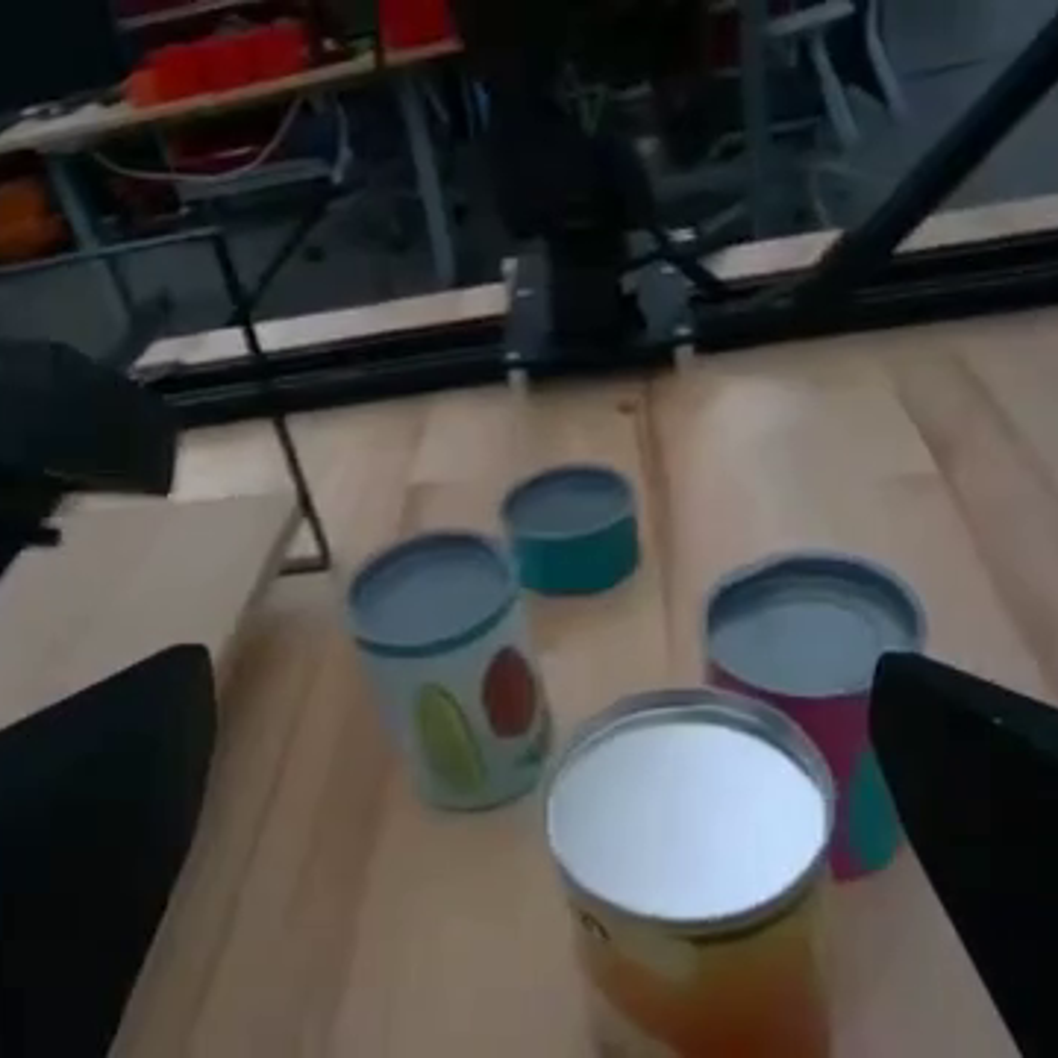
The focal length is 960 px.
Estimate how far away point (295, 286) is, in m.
3.219
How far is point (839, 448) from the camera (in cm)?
48.8
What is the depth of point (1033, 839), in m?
0.083
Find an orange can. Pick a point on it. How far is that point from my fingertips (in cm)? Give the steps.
Where the fingertips would meet: at (567, 704), depth ≈ 11.0 cm
Orange can: at (692, 783), depth ≈ 22.4 cm
Forward = object depth − fingertip depth = 22.4 − 11.0 = 11.4 cm
Right of the fingertips ≈ 4.0 cm
Down from the fingertips ≈ 3.9 cm
Straight-line distance = √(forward² + right² + down²) = √(11.4² + 4.0² + 3.9²) = 12.7 cm
